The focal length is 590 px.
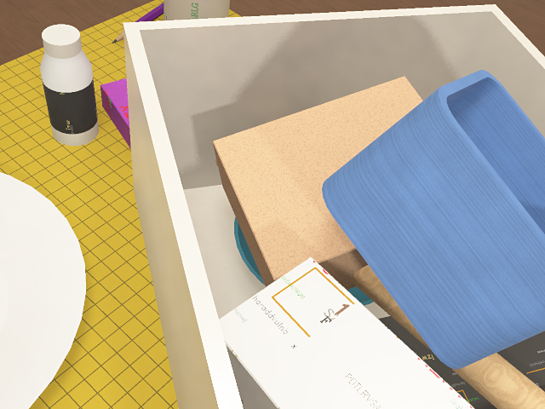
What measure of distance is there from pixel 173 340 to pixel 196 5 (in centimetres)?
39.8

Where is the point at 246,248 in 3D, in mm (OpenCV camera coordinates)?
(-21, 35, 474)

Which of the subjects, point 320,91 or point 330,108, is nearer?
point 330,108

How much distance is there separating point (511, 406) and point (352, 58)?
0.279m

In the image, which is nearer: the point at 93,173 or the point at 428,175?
the point at 428,175

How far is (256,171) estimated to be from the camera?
39.2 cm

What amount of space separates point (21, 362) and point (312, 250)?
0.699ft

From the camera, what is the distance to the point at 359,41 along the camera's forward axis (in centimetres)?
46.2

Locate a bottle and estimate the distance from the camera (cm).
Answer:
(68, 86), 50.3 cm

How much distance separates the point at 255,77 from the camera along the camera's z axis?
45.9 centimetres

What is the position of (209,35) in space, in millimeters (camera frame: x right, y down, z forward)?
(-44, -119, 418)

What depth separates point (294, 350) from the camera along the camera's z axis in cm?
28.1

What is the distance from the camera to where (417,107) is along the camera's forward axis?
0.880ft

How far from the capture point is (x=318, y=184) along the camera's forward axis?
0.383 metres

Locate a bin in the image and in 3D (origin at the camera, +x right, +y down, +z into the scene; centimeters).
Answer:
(454,218), at (8.0, 0.6, 26.3)

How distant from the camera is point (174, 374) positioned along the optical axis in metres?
0.403

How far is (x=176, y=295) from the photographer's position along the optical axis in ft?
1.061

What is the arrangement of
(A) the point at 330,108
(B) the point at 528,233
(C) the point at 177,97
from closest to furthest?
(B) the point at 528,233, (A) the point at 330,108, (C) the point at 177,97

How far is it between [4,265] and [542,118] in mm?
422
